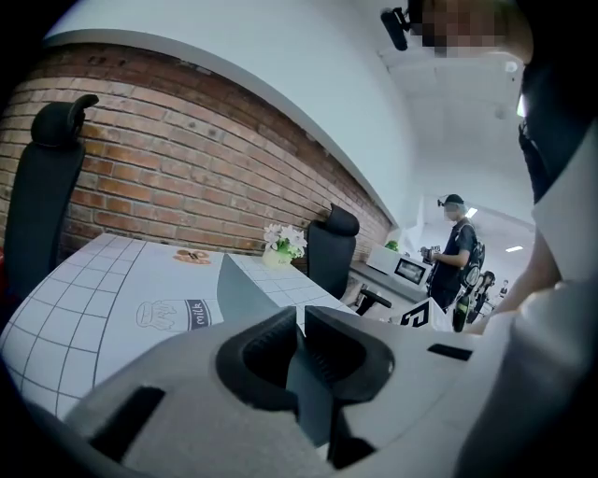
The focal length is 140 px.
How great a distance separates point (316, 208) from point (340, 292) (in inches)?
24.93

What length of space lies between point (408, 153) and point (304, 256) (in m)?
2.03

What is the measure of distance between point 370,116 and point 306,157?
635 millimetres

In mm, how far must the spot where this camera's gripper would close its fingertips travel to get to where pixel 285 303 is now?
286

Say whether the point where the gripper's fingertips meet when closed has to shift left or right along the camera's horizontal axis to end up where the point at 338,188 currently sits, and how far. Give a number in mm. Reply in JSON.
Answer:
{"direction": "right", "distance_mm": 289}

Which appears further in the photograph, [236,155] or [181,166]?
[236,155]

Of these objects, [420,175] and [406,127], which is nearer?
[406,127]

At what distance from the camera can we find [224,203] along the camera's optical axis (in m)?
0.55

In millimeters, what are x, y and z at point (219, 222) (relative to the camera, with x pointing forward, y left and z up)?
(554, 338, 64)

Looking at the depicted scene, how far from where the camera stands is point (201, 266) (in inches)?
15.08

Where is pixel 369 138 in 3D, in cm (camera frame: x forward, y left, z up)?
(82.1, -51.1, 71.1)

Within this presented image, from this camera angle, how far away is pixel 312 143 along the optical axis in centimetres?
72.1

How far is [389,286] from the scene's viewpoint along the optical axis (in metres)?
0.89

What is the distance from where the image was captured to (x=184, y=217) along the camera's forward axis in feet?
1.50

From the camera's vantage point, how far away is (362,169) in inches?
33.79

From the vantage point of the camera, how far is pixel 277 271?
22.26 inches

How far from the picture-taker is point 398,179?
4.559ft

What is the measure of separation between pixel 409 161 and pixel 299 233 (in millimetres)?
2166

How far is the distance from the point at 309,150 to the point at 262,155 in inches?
11.78

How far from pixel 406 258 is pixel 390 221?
108.0 centimetres

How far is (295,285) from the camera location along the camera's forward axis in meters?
0.49

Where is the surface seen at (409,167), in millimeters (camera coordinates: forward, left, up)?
(1612, -1633, 1029)

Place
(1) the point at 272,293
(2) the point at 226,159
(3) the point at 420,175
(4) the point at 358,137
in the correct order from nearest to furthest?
(1) the point at 272,293, (2) the point at 226,159, (4) the point at 358,137, (3) the point at 420,175

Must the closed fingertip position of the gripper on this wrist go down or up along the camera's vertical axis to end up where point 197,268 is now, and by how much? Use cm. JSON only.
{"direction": "down", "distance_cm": 4.0}

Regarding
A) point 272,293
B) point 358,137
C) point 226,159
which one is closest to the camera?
point 272,293

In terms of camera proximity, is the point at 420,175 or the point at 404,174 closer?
the point at 404,174

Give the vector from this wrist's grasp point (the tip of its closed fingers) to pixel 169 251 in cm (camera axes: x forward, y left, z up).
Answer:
(26.4, 44.0, 0.6)
